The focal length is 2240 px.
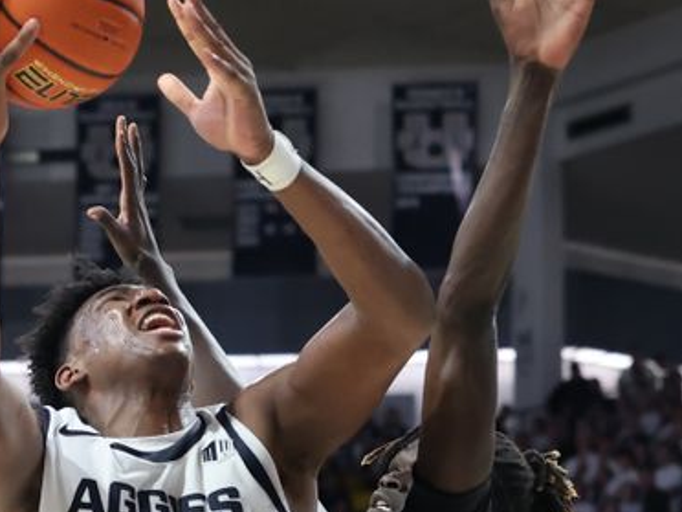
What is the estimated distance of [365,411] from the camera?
3921 millimetres

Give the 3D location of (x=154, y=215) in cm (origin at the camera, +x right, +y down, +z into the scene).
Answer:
(-172, -37, 2063)

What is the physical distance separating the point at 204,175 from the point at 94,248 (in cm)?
169

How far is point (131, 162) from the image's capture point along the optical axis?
4693 mm

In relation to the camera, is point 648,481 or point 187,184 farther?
point 187,184

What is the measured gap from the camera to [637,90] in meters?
19.9

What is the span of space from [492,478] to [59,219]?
18108mm

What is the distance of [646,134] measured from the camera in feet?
64.9

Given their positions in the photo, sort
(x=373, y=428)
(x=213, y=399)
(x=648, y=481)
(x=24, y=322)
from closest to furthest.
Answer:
(x=213, y=399) → (x=648, y=481) → (x=373, y=428) → (x=24, y=322)

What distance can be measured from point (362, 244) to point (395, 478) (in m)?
0.67

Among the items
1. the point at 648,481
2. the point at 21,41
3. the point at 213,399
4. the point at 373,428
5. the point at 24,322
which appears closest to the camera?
the point at 21,41

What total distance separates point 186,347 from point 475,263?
0.52m

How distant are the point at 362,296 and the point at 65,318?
661 mm

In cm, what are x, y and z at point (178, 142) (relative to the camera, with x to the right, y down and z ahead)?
(-150, -105, 2070)

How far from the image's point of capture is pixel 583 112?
20453 millimetres

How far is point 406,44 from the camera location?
2002cm

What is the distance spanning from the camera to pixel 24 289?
2381 cm

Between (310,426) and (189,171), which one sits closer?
(310,426)

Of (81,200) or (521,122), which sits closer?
(521,122)

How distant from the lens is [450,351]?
12.8 ft

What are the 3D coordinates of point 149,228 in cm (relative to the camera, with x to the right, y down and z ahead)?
(-41, -6, 476)

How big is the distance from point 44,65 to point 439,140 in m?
16.2

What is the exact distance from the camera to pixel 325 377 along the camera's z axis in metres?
3.86
